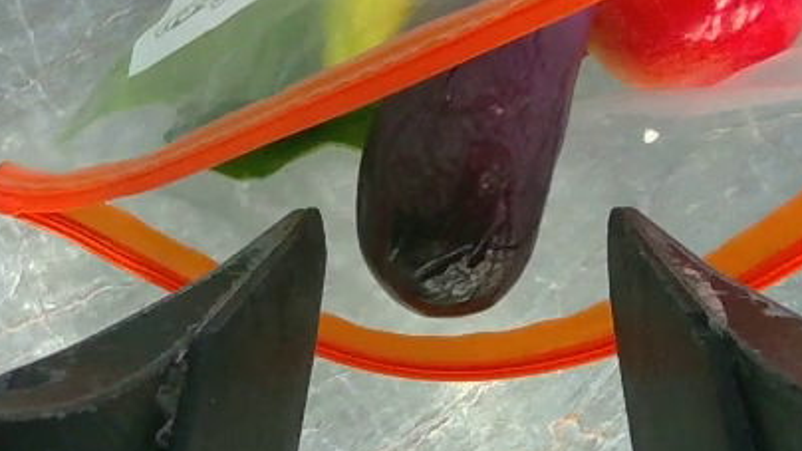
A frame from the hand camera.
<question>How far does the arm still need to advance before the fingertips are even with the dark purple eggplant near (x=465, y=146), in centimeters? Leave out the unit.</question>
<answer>1.9</answer>
